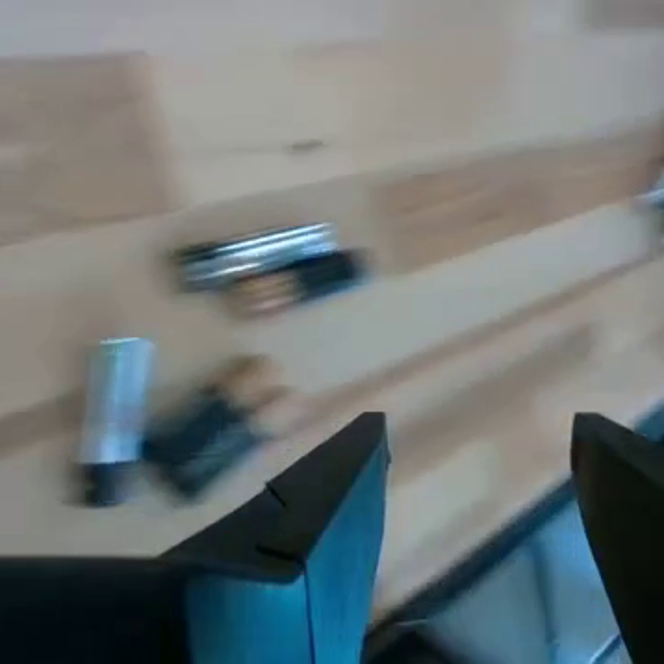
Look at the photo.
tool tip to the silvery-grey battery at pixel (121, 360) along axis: 7.2 cm
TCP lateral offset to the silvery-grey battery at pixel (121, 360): left: 10.1 cm
